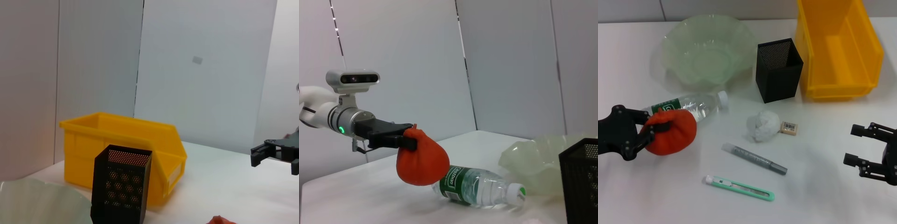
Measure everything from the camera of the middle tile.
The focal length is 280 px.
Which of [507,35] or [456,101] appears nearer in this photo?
[507,35]

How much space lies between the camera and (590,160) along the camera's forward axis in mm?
330

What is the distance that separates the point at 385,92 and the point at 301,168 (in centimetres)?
33.1

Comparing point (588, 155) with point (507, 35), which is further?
point (507, 35)

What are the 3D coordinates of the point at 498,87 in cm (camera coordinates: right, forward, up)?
(14.8, 90.0, 8.1)

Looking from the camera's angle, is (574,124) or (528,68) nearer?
(574,124)

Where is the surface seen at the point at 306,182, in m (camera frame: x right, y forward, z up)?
(-0.407, 0.802, -0.197)

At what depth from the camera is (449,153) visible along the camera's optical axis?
2.755 ft

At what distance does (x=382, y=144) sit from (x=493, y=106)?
0.56 m

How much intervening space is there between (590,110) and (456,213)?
37.7 centimetres

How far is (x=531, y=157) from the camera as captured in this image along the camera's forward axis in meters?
0.60

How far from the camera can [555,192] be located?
47.1 centimetres

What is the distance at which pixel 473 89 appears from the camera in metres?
1.03

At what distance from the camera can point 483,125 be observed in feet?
3.36

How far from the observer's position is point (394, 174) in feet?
2.41

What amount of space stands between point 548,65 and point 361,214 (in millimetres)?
539

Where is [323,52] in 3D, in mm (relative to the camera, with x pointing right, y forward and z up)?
(-378, 839, 177)

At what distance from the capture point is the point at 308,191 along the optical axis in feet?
2.39

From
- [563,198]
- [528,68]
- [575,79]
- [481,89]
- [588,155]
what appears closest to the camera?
[588,155]

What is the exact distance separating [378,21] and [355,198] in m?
0.55

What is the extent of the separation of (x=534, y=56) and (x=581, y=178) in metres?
0.46

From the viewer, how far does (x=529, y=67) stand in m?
0.76

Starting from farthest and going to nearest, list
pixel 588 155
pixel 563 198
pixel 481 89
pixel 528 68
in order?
1. pixel 481 89
2. pixel 528 68
3. pixel 563 198
4. pixel 588 155
